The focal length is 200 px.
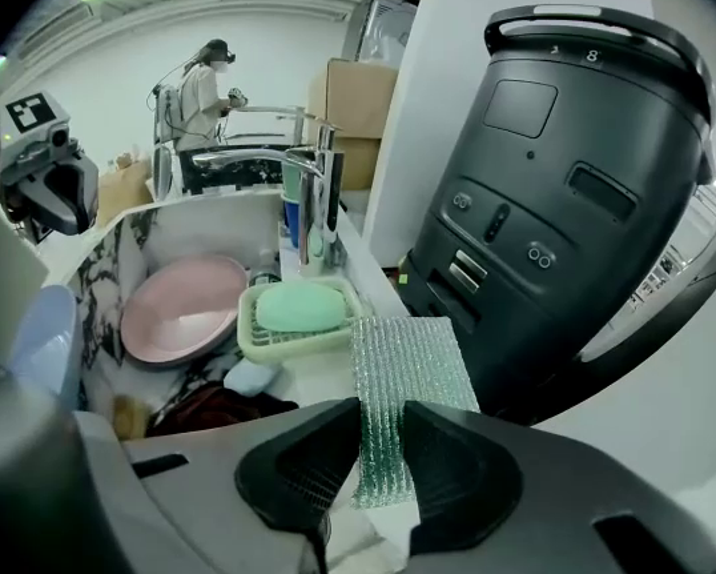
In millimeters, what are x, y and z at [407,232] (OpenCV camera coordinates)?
(213, -239, 841)

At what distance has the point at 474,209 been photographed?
0.410 m

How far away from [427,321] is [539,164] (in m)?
0.388

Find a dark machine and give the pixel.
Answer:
[582, 184]

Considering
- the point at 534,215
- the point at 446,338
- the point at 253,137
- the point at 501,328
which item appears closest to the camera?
the point at 446,338

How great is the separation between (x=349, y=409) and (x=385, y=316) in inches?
4.00

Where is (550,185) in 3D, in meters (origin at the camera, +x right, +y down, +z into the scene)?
(0.332, -0.189, 0.244)

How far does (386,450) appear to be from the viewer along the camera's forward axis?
0.321 ft

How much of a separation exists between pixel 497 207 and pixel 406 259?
405 millimetres

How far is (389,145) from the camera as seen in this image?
59.3 cm

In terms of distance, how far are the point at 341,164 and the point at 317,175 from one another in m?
0.026

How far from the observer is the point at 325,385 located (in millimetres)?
160

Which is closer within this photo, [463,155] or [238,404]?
[238,404]

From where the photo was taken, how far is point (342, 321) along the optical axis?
190 mm

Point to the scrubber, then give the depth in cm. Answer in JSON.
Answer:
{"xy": [407, 385], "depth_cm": 12.0}

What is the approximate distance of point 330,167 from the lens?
0.599 ft

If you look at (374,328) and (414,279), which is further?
(414,279)

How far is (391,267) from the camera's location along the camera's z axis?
956mm

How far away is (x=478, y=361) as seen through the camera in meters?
0.446
